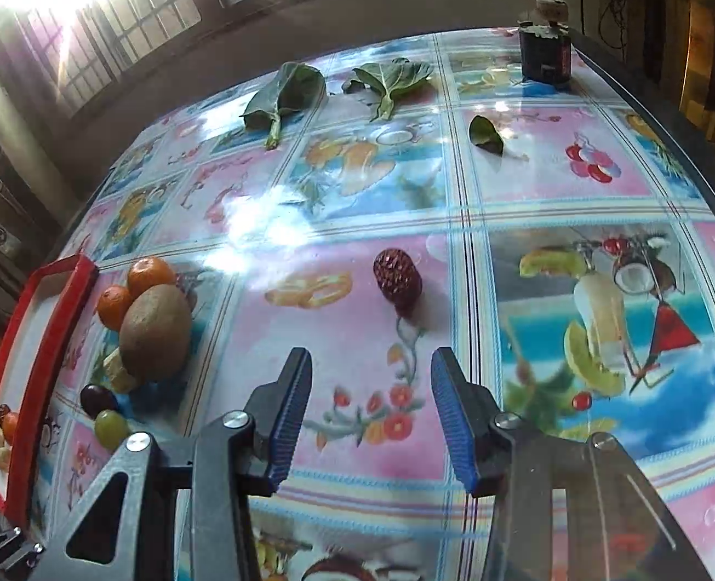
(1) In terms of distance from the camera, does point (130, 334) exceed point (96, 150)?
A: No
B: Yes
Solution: A
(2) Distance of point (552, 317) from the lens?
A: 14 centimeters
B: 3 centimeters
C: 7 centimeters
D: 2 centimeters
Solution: A
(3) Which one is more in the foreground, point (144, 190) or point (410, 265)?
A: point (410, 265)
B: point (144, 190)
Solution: A
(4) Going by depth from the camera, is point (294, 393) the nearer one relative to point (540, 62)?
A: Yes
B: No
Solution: A
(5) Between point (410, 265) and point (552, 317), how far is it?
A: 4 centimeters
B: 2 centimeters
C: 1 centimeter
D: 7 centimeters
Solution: D
